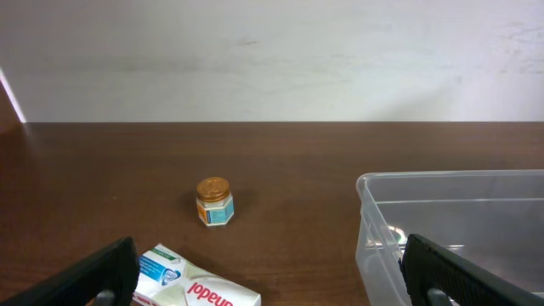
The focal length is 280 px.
Prompt: What distance along the pointing axis separates the jaws from the jar in cm? Reply in plain English.
Response: The forward offset of the jar from the gripper's fingertips along the gripper's axis is 19.7 cm.

Prompt: You're trying to reach the container at <474, 209>. Move left or right? Reply in plain English.
Response: Measured against the claw, the container at <474, 209> lies right.

Prompt: my fingertips and the white toothpaste box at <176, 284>, less than 10 cm apart? (Y/N)
Response: N

Prompt: Compute the distance along the gripper's forward axis from the finger tips to the container at <474, 209>. Give it in cm. Reply in plain English.
Response: The approach depth from the fingertips to the container at <474, 209> is about 16.2 cm.

Prompt: In this wrist-cam shot, is the jar right of the fingers? (Y/N)
Response: N

